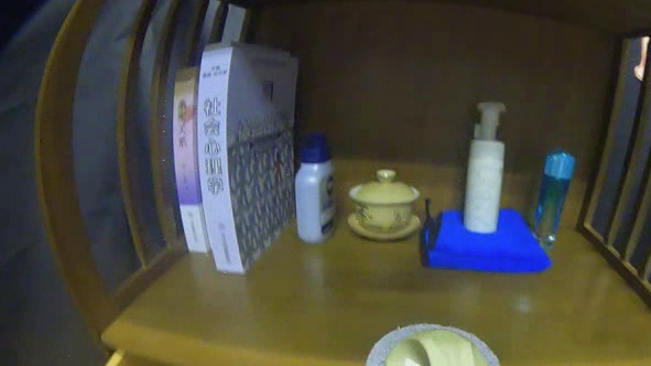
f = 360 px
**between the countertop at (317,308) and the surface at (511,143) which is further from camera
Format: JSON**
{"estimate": "surface at (511,143)"}

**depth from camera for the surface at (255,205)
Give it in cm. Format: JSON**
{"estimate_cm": 38.8}

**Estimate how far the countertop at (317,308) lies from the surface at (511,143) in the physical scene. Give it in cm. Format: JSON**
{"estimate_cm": 35.7}

